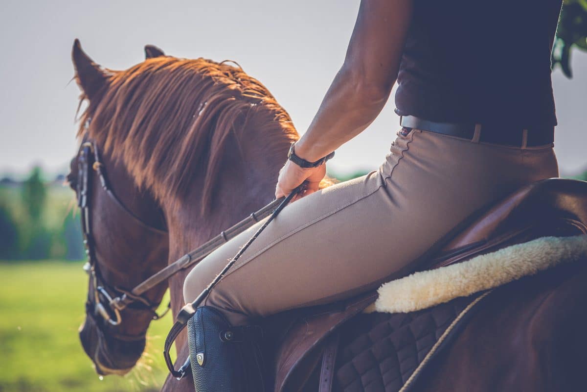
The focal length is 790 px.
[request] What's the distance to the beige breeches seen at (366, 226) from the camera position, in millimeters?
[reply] Around 1124 mm.
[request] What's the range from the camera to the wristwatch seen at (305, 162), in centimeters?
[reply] Approximately 121.9 cm.
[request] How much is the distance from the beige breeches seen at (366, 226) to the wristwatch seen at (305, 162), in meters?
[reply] Around 0.159 m.
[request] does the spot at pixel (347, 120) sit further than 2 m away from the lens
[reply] no
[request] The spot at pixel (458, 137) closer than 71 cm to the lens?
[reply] no
